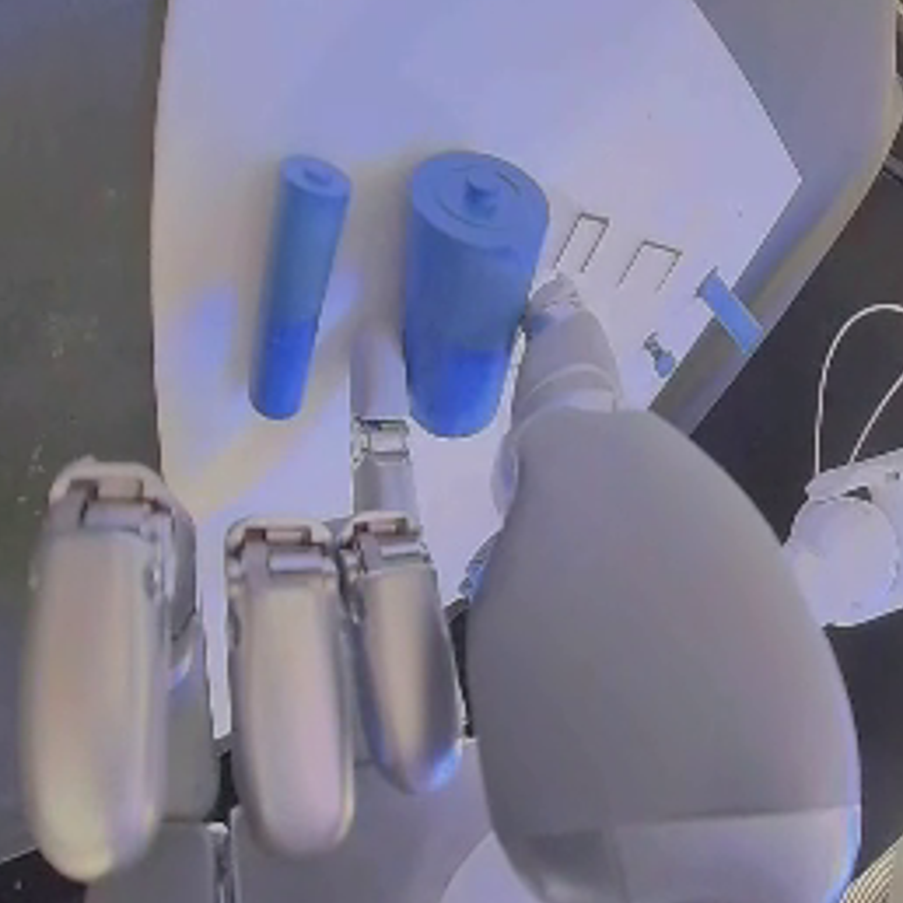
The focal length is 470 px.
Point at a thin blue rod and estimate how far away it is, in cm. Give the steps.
Location: (299, 281)
Opposite edges: (280, 419), (318, 163)
Size in pixels = √((318 - 280)² + (419 - 163)²) = 259 px
Actual size ≈ 5.0 cm
Depth = focal length · actual size / size in pixels = 470 · 5.0 / 259 = 9.1 cm
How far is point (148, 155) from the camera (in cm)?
6.8
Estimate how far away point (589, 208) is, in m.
0.158
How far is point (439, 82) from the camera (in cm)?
9.2
